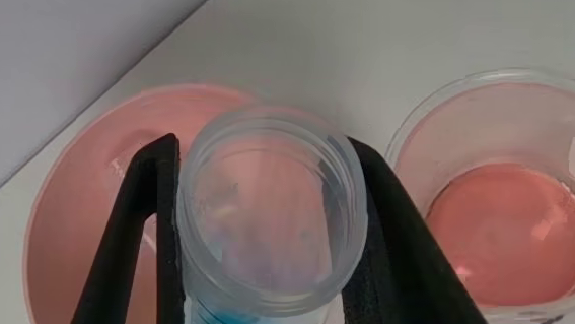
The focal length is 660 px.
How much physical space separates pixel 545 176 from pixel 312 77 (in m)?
0.126

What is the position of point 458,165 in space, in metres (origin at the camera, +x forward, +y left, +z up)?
(0.319, -0.078, -0.002)

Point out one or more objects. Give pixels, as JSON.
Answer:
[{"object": "blue tube", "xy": [257, 297]}]

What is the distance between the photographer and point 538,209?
314 millimetres

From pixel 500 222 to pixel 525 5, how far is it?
11.3 cm

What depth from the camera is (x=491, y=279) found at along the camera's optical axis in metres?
0.311

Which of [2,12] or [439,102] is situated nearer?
[439,102]

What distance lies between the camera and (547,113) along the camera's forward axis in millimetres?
252

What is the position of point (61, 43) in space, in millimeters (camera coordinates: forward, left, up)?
(346, 124, 65)

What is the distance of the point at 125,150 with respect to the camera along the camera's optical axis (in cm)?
32.2

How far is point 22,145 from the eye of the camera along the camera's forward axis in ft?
1.276

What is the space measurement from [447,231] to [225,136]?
0.228 m

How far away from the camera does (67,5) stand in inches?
12.96

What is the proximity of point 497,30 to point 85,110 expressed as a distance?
24.1 centimetres

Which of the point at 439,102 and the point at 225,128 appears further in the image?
the point at 439,102

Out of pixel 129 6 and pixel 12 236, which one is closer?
pixel 129 6

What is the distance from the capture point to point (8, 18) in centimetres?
31.0

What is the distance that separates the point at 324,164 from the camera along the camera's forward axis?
0.111 metres
